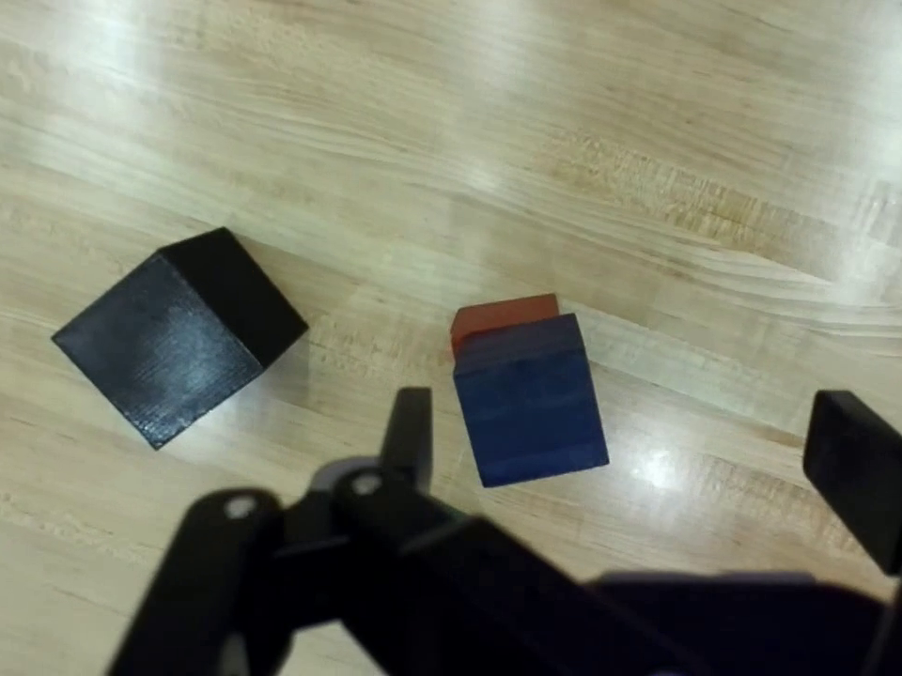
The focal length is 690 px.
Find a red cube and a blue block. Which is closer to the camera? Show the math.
Red cube: at (508, 313), depth ≈ 33.2 cm
Blue block: at (535, 413), depth ≈ 25.8 cm
Comparison: 25.8 < 33.2
Closer to the camera: blue block
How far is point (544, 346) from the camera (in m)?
0.263
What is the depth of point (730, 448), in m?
0.375
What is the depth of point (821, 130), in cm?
32.4
